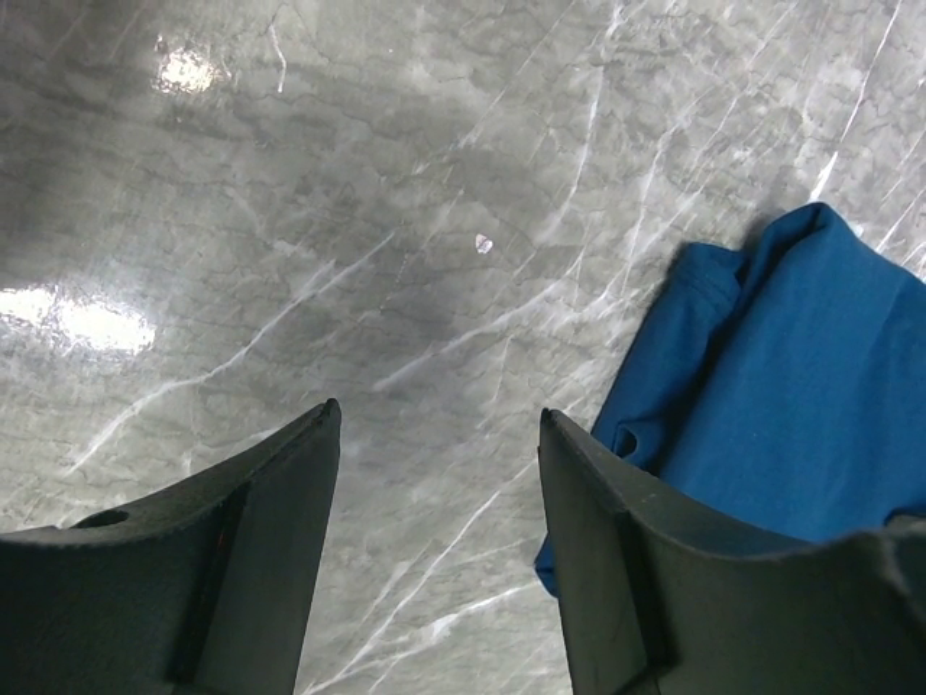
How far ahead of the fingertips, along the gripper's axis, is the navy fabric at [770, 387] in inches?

2.3 in

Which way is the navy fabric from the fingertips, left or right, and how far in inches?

right: 5.3 in

